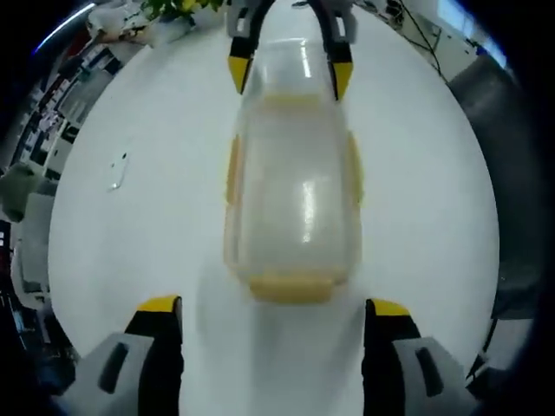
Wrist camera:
I'm wondering how far the surface at 297,156 is from the surface at 422,146. Reply in plain English. Answer: As the crow flies, the surface at 422,146 to the surface at 297,156 is 5.9 inches.
Tell me the distance from the viewpoint to the surface at 157,301. Reply in plain English. Answer: In this image, the depth of the surface at 157,301 is roughly 3.4 inches.
I want to know how far the surface at 297,156 is from the camera. Reply in plain English. Answer: From the look of it, the surface at 297,156 is 6.4 inches from the camera.
How far are the surface at 157,301 and the surface at 295,339 from each other? Reply in plain English. Answer: A straight line from the surface at 157,301 to the surface at 295,339 would be 4.4 inches long.
Estimate the distance between the camera and the surface at 319,210. Reply in plain English. Answer: The distance between the camera and the surface at 319,210 comes out to 5.9 inches.
I want to know how far the surface at 275,272 is from the surface at 364,262. Reply in plain English. Answer: The Euclidean distance from the surface at 275,272 to the surface at 364,262 measures 2.9 inches.
Camera distance of the surface at 275,272? Reply in plain English. Answer: The camera is separated from the surface at 275,272 by 5.6 inches.
